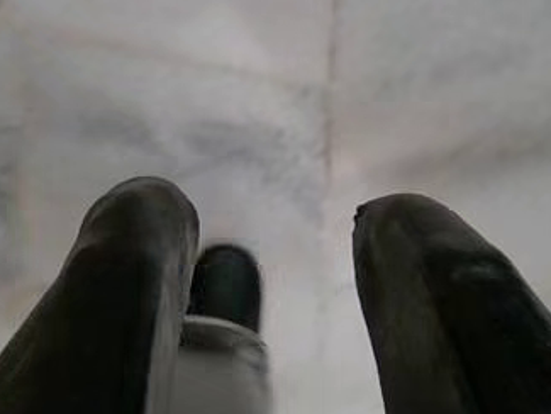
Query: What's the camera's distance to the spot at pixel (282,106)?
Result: 67.1 cm.
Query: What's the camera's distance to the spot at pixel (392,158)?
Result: 68.4 cm.
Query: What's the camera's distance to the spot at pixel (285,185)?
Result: 67.3 cm.
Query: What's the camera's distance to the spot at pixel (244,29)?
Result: 66.5 cm.
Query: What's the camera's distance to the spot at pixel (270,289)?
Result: 67.4 cm.
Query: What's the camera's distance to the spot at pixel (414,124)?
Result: 68.6 cm.
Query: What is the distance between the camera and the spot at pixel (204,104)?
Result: 66.2 cm.
